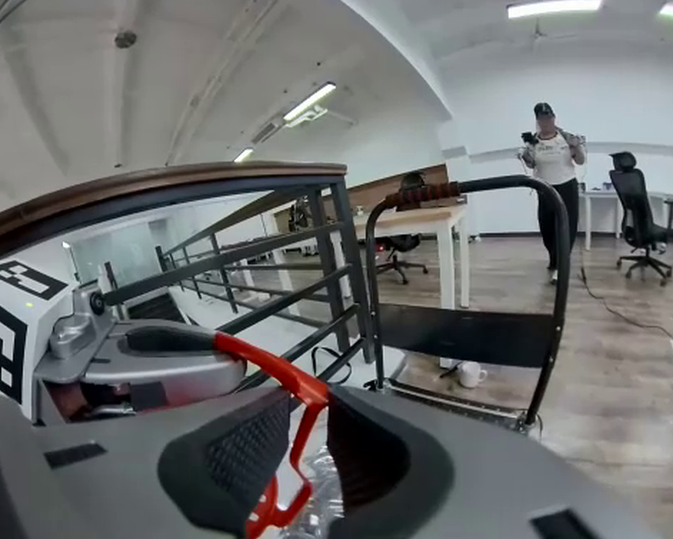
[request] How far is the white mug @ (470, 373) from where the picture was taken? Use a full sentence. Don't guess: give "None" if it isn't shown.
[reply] The white mug @ (470, 373) sits 85 cm from the camera.
